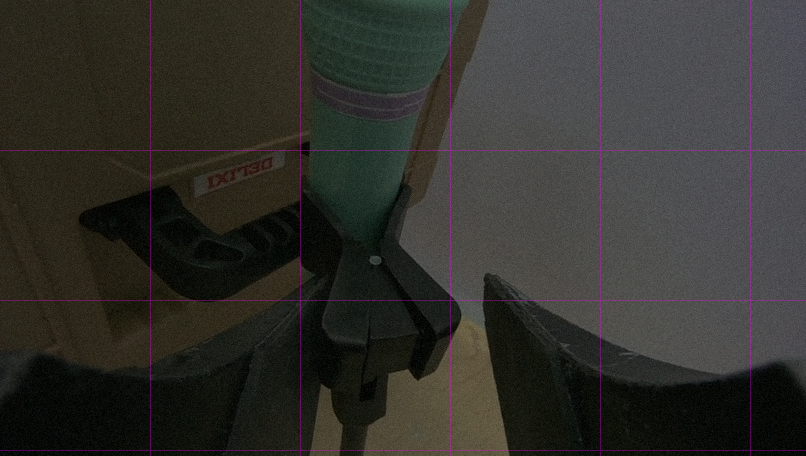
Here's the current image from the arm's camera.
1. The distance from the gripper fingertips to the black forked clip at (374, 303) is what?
approximately 0.029 m
